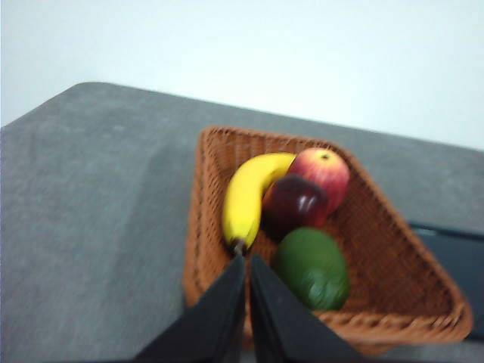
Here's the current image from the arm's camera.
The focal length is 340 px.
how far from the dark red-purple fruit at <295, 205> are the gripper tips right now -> Approximately 0.192 meters
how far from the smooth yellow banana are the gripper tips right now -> Approximately 0.203 meters
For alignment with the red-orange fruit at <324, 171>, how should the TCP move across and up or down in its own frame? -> 0.078 meters to the right, 0.043 meters down
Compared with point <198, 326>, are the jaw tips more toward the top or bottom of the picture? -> Top
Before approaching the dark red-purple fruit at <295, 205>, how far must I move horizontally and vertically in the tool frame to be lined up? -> 0.042 meters to the right, 0.058 meters down
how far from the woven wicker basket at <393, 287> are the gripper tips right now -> Approximately 0.207 meters
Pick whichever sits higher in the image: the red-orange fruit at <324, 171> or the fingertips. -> The red-orange fruit at <324, 171>
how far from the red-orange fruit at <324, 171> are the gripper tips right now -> Approximately 0.246 meters
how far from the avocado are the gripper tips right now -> Approximately 0.132 meters
